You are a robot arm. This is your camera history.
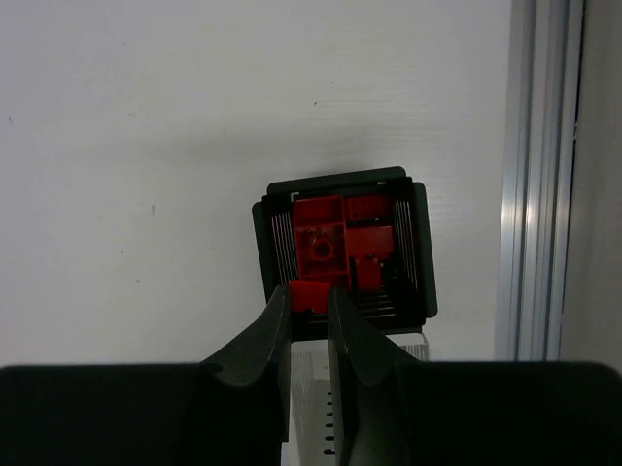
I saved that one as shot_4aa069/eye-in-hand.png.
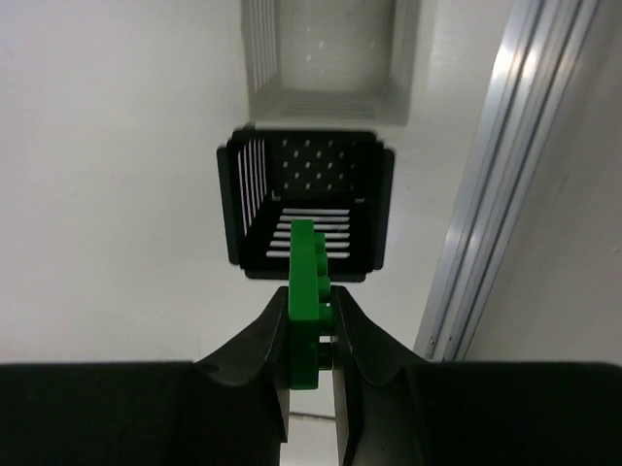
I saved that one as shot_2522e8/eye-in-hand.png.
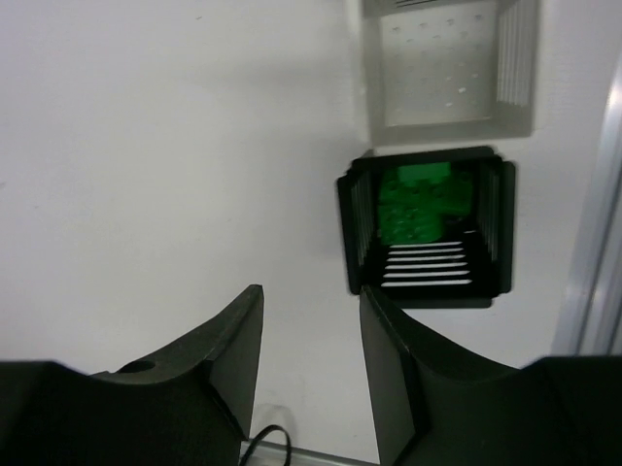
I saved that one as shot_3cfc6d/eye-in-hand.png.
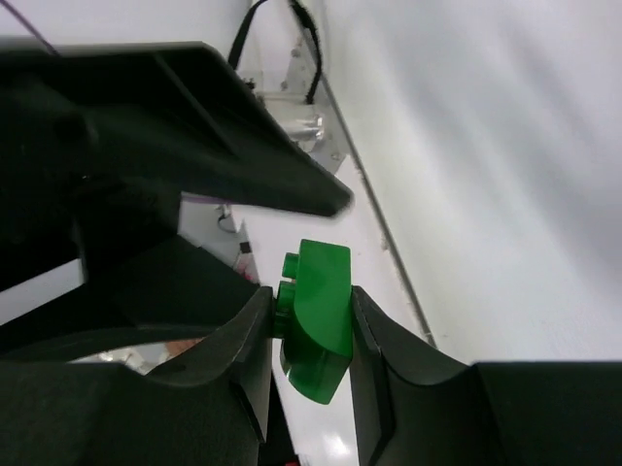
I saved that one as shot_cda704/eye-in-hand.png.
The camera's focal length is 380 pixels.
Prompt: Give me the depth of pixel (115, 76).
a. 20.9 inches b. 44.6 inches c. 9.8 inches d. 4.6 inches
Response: d

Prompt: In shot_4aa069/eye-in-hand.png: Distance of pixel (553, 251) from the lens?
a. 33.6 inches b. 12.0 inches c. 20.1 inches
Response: b

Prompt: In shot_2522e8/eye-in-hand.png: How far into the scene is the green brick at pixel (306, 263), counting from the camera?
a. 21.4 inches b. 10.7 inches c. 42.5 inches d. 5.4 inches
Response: d

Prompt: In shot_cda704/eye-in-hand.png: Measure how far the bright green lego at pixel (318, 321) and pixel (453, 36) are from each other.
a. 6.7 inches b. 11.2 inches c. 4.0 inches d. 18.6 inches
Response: b

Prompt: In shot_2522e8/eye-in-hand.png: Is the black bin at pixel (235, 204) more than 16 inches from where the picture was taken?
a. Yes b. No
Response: b

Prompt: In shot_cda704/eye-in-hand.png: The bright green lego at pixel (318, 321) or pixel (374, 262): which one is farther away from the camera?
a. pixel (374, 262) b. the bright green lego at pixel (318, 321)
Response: a

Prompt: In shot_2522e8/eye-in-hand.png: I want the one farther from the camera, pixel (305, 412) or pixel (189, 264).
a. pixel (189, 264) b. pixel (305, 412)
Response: b

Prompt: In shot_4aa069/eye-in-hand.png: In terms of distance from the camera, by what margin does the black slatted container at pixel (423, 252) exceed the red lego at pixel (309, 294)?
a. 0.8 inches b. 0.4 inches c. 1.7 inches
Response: c

